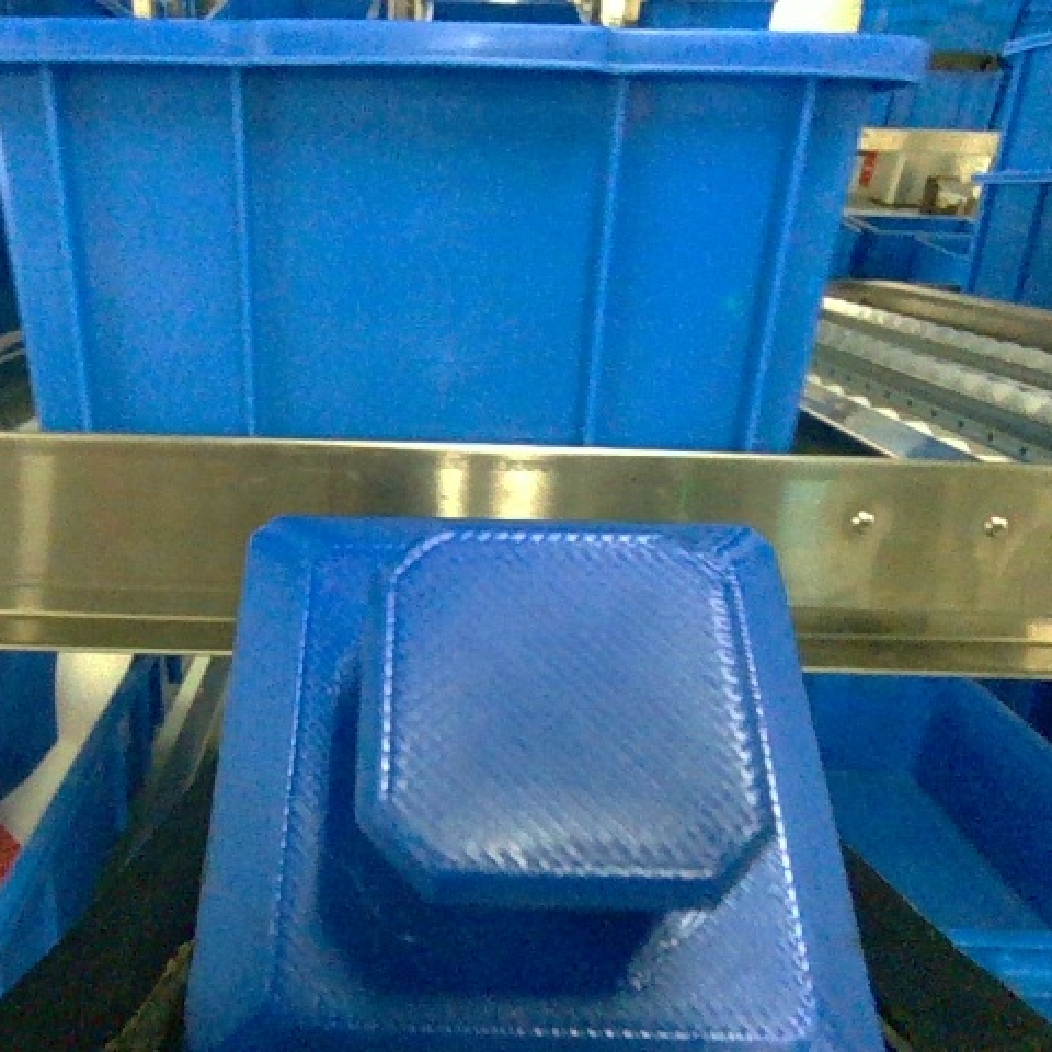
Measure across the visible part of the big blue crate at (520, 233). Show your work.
Actual size: about 30.6 cm
Edges: (6, 219), (832, 242)
Apparent size = sqrt((832 - 6)^2 + (242 - 219)^2) = 826 px
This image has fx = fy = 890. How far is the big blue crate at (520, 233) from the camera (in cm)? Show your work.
Distance = focal length * actual size / apparent size = 890 * 30.6 / 826 = 33.0 cm
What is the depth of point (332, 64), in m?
0.298
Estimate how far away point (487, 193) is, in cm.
31.9
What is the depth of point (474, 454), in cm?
33.1
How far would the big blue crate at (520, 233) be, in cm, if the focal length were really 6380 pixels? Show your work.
Distance = focal length * actual size / apparent size = 6380 * 30.6 / 826 = 236.4 cm
